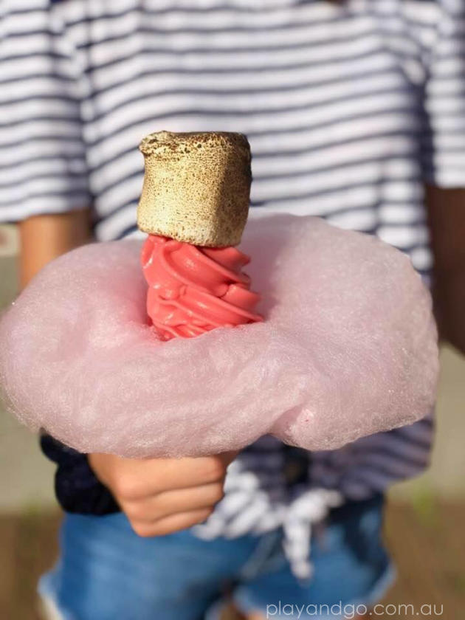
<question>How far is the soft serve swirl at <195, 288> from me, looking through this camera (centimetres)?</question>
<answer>48.0 cm.</answer>
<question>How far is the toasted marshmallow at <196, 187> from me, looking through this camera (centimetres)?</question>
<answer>46.5 cm.</answer>
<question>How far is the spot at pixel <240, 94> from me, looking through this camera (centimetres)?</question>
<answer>63.0 cm.</answer>
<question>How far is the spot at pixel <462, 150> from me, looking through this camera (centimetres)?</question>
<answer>67.7 cm.</answer>
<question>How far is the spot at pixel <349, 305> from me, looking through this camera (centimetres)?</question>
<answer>50.2 cm.</answer>
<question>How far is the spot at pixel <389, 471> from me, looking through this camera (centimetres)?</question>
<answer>68.2 cm.</answer>
